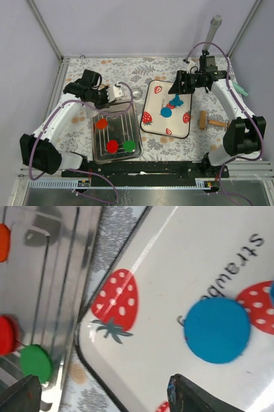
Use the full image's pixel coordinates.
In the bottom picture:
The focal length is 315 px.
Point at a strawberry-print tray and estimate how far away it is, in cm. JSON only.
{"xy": [259, 381], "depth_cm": 28.3}
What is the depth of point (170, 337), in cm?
33.3
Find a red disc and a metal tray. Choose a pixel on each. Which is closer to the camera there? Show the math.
Red disc: pixel (4, 334), depth ≈ 50.9 cm
Metal tray: pixel (35, 236), depth ≈ 44.2 cm
Comparison: 44.2 < 50.9
Closer: metal tray
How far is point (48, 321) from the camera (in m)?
0.451
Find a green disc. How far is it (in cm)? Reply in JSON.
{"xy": [36, 363], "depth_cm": 47.4}
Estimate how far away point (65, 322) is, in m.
0.430
